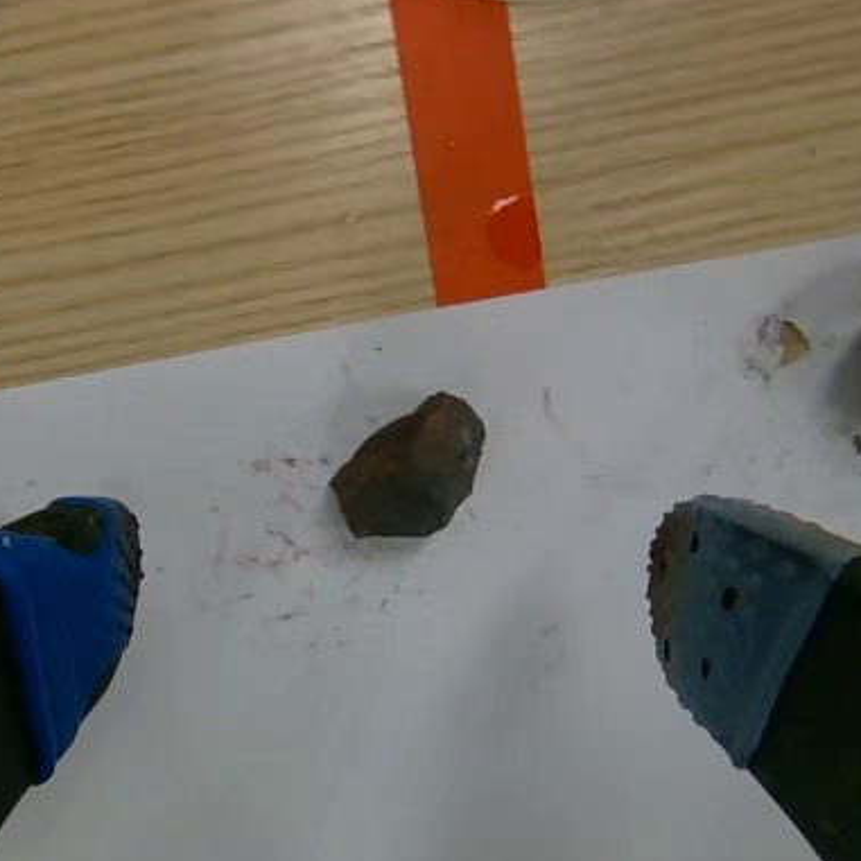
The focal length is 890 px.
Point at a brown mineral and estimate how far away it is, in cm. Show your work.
Pixel: (410, 464)
Endpoints: (346, 522), (485, 429)
Apparent size = sqrt((485 - 346)^2 + (522 - 429)^2) = 167 px
Actual size: about 2.9 cm
Distance = focal length * actual size / apparent size = 890 * 2.9 / 167 = 15.5 cm
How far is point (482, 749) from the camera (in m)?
0.173
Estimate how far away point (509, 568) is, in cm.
16.7
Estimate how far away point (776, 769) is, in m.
0.101
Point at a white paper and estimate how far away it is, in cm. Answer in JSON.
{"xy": [491, 830], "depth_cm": 17.6}
